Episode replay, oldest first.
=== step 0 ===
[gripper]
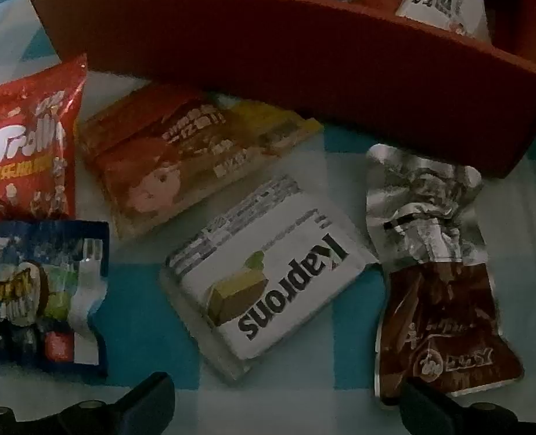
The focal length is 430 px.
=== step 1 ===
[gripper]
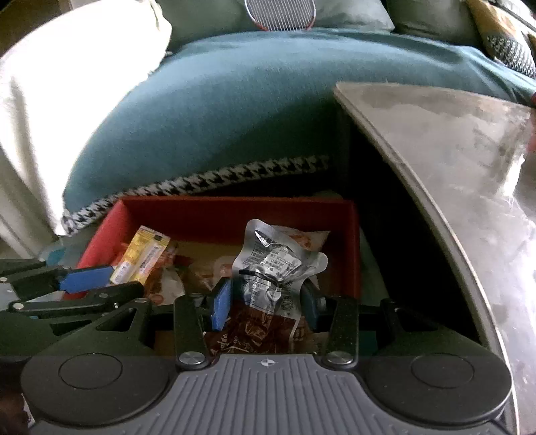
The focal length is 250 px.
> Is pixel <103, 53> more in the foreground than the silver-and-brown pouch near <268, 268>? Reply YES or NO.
NO.
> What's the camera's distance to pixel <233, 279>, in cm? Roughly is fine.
~14 cm.
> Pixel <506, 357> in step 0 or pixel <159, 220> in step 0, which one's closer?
Pixel <506, 357> in step 0.
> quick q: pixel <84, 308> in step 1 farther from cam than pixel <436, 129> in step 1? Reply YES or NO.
NO.
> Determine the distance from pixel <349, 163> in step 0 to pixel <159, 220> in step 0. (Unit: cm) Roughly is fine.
~9 cm.
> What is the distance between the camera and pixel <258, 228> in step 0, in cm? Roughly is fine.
~17 cm.
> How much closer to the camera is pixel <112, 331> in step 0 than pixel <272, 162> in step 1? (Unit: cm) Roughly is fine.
10 cm.
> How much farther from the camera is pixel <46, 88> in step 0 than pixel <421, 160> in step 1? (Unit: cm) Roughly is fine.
6 cm.
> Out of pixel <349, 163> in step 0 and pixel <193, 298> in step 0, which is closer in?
Pixel <193, 298> in step 0.
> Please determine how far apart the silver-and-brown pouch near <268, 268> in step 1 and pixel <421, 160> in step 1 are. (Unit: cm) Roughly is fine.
~12 cm.
